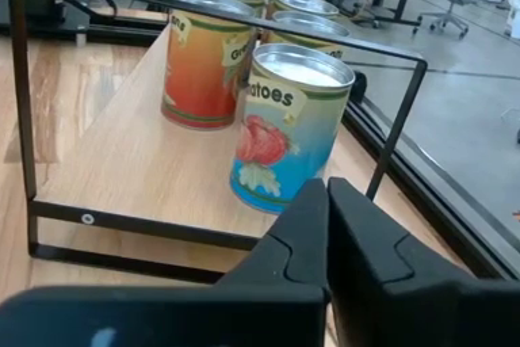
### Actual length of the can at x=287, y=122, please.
Around 116mm, longest side.

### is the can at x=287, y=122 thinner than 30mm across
no

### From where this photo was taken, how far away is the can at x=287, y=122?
I'd say 271mm.

